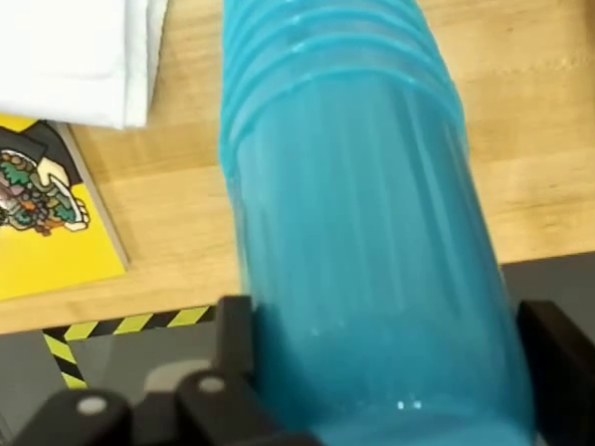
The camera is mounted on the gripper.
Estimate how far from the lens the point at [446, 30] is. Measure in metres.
Around 0.354 metres
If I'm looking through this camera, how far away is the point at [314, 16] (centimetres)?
Around 20.9 centimetres
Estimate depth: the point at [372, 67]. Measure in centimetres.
Around 19.2 centimetres
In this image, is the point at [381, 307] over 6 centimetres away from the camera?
Yes
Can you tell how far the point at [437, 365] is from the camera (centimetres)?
Around 13.7 centimetres
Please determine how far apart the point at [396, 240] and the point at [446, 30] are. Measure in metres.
Around 0.226 metres
